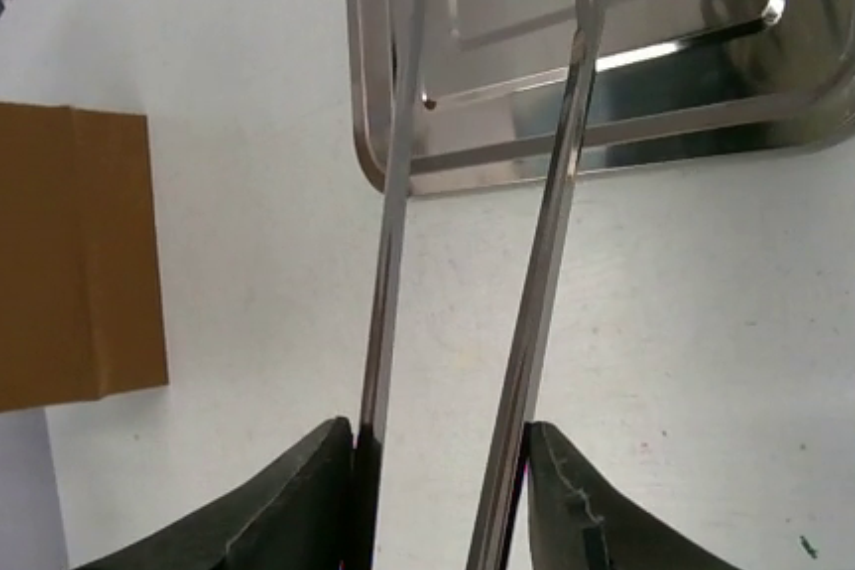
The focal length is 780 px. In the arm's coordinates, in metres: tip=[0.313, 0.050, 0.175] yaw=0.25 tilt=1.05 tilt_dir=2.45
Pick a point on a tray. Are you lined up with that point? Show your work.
Tray: pixel (760, 10)
Spot straight below the gripper: (792, 364)
Offset right in the picture: about -0.014 m
Offset up in the picture: about 0.116 m
Picture right, in the arm's axes = (cos(yaw), sin(yaw)) = (cos(0.25), sin(0.25)) = (0.969, 0.247)
Picture up, in the arm's axes = (-sin(yaw), cos(yaw)) = (-0.247, 0.969)
Move = offset right * picture right + offset up * picture up = -0.014 * (0.969, 0.247) + 0.116 * (-0.247, 0.969) = (-0.042, 0.109) m
Goal = tip + move = (0.313, 0.050) + (-0.042, 0.109) = (0.271, 0.159) m
Length of the move = sqrt((-0.042)^2 + 0.109^2) = 0.117 m
Lined up (within 0.02 m)? 0.117 >= 0.02, so no
